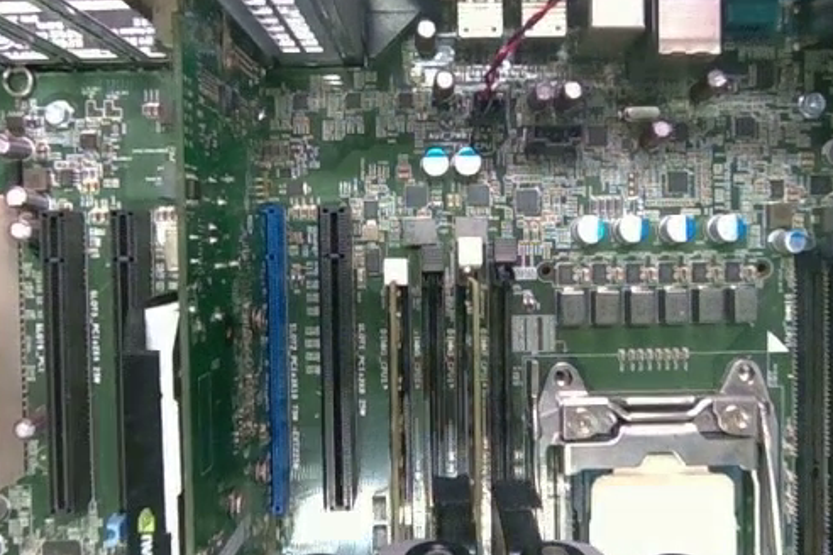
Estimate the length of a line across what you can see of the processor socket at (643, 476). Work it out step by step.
True span ≈ 7.2 cm
Endpoints: (538, 478), (777, 474)
Span in the image = sqrt((777 - 538)^2 + (478 - 474)^2) = 239 px
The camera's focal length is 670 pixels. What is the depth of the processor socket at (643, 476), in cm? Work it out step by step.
Depth = focal length * true span / span in the image = 670 * 7.2 / 239 = 20.2 cm
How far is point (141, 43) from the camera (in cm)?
18.2
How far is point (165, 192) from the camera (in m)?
0.203
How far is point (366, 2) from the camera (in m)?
0.193
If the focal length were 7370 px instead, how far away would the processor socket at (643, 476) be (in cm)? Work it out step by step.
Depth = focal length * true span / span in the image = 7370 * 7.2 / 239 = 222.0 cm
